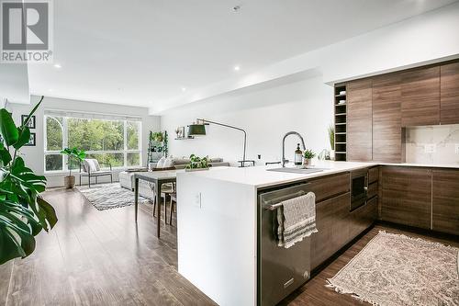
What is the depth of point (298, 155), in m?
2.553
